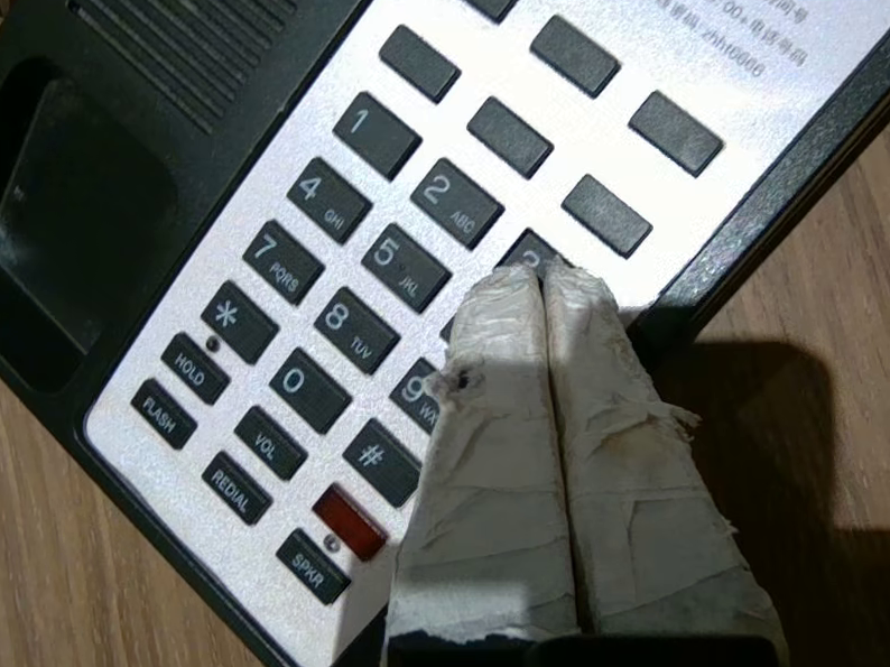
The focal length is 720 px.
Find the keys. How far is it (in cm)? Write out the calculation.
Pixel: (387, 265)
Edges: (376, 243), (436, 295)
Size in the image = √((436 - 376)² + (295 - 243)²) = 79 px
True size ≈ 1.5 cm
Distance from the camera = focal length × true size / size in the image = 720 × 1.5 / 79 = 13.7 cm
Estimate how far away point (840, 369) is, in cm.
15.1
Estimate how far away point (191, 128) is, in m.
0.146
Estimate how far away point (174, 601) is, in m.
0.181
